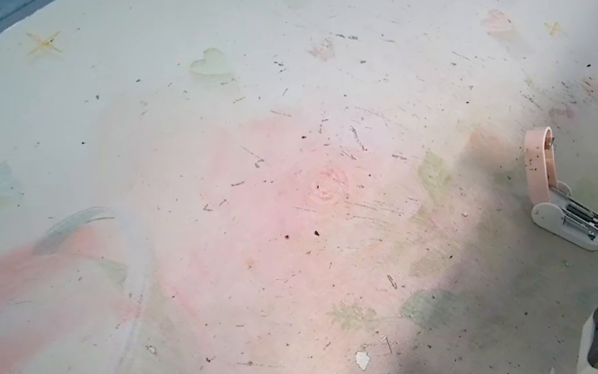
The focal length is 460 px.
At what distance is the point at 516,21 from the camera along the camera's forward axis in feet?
1.681

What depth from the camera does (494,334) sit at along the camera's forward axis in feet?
0.990

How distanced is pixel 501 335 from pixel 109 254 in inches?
11.07

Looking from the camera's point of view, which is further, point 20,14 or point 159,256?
point 20,14

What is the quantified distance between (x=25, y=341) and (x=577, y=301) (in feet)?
1.247

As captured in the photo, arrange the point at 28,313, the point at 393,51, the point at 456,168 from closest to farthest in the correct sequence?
the point at 28,313 → the point at 456,168 → the point at 393,51

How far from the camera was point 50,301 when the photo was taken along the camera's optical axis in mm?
332

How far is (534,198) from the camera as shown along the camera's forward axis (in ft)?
1.124

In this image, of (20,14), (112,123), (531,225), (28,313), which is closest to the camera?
(28,313)

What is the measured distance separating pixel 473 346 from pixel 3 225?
1.097ft

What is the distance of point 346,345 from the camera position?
0.303 metres

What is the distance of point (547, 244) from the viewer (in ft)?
1.133

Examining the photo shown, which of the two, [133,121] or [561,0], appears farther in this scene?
[561,0]

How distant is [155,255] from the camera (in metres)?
0.350

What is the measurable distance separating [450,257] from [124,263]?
23.3cm

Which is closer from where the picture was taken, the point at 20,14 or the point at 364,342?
the point at 364,342

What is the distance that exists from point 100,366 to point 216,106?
217 mm

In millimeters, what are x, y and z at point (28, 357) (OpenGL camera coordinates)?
(-162, -101, -310)

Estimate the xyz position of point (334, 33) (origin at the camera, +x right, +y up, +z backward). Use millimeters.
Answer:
(40, 133, -493)

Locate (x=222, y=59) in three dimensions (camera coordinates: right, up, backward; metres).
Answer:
(-0.061, 0.099, -0.469)

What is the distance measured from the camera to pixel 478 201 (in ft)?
1.222

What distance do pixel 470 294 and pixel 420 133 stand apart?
0.497 feet

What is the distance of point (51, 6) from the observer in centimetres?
50.5
